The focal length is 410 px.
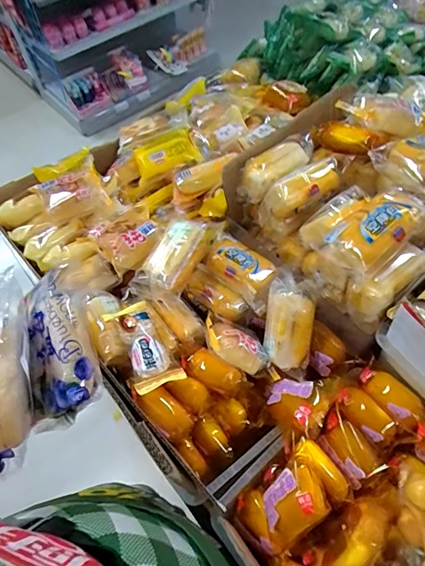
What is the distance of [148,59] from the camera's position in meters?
2.157

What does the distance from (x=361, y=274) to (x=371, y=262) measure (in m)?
0.027

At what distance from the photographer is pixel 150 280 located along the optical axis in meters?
0.573

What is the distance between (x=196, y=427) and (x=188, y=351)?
0.107 m

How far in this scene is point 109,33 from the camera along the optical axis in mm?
1944

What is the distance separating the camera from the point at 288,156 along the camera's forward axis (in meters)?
0.600

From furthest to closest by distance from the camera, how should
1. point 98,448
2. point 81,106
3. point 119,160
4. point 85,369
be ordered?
point 81,106
point 98,448
point 119,160
point 85,369

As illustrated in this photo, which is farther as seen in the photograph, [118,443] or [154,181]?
[118,443]

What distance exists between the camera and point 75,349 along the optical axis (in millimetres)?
307

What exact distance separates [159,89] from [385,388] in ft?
7.095

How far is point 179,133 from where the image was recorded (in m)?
0.757

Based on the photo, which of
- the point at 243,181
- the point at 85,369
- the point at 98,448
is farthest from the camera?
the point at 98,448

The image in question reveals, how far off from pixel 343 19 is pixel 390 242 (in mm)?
471

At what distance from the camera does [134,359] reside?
523 mm

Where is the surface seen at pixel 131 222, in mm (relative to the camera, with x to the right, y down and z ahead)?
(-126, -94, 631)

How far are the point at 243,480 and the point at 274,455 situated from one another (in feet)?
0.170

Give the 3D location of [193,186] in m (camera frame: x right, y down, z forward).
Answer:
(-0.031, -0.160, 0.677)

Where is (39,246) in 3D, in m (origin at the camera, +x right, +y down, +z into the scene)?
(-0.282, -0.059, 0.664)

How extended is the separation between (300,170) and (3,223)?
0.488 m

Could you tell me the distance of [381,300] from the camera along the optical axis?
1.610 feet

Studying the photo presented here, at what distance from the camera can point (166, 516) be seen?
40.7 cm

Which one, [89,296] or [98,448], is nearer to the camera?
[89,296]

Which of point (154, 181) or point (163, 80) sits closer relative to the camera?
point (154, 181)
